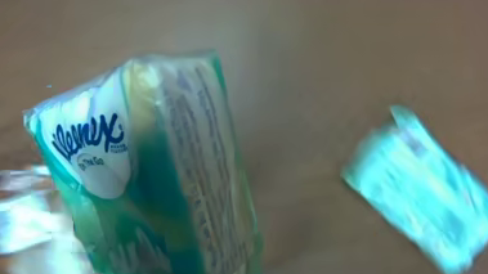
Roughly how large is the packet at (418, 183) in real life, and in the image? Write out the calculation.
Physical span ≈ 12.0 cm
Endpoints: (368, 137), (485, 246)
Span in pixels = √((485 − 368)² + (246 − 137)²) = 160 px
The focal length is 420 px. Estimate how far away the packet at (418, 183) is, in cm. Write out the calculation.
Depth = focal length × physical span ÷ span in pixels = 420 × 12.0 ÷ 160 = 31.5 cm
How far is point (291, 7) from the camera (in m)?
0.35
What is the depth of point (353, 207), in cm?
35.8
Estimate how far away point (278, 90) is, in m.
0.35
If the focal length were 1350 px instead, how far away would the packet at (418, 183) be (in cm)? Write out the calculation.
Depth = focal length × physical span ÷ span in pixels = 1350 × 12.0 ÷ 160 = 101.2 cm
